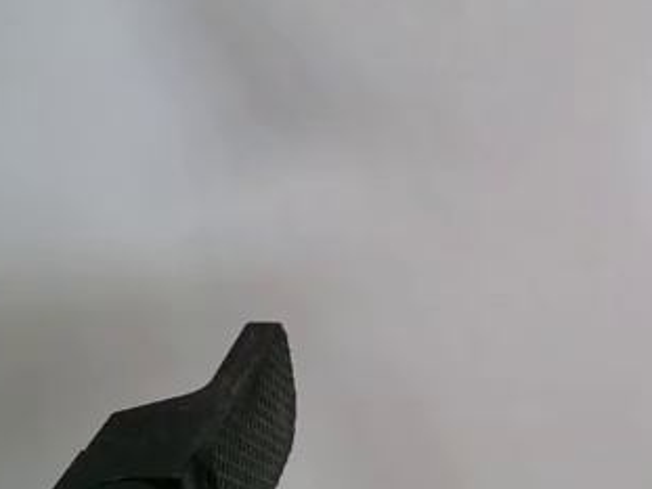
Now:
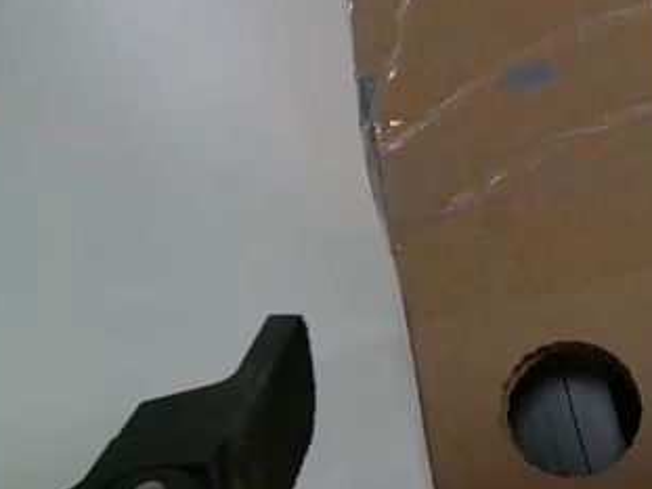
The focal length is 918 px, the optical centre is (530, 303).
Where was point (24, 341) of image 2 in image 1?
out of view
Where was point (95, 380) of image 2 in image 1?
out of view
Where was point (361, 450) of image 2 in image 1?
out of view
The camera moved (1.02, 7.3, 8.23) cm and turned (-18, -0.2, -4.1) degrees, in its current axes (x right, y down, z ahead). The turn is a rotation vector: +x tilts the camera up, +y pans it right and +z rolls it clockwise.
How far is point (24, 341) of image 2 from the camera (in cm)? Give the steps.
Match in image 1: out of view, so can't triangulate
Estimated depth ≈ 38.5 cm
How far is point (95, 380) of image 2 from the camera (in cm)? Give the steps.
Match in image 1: out of view, so can't triangulate
Estimated depth ≈ 38.1 cm
